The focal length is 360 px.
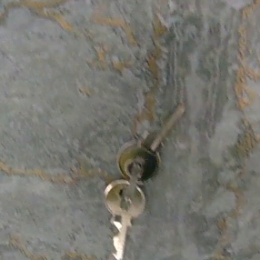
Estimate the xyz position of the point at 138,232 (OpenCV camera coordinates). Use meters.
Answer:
(0.003, 0.036, 0.123)

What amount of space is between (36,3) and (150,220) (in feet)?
0.260

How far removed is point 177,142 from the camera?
0.115 meters

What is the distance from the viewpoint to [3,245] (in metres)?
0.130

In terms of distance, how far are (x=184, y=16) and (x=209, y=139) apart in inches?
1.51

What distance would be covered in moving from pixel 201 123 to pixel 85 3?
0.051 m

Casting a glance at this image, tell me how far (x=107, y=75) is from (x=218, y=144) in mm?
41

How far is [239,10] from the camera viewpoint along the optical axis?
10.5 centimetres

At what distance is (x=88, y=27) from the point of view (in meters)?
0.111

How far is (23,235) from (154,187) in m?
0.053

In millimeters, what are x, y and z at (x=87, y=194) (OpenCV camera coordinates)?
(-15, 22, 122)

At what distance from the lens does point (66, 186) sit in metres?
0.123

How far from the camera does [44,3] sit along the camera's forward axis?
0.111 metres

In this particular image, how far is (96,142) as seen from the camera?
118 mm

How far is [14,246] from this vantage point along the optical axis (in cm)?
13.0

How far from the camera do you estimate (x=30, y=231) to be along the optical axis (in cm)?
12.8

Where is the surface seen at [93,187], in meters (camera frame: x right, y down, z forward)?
(-0.013, 0.020, 0.122)

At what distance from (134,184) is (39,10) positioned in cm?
6.3
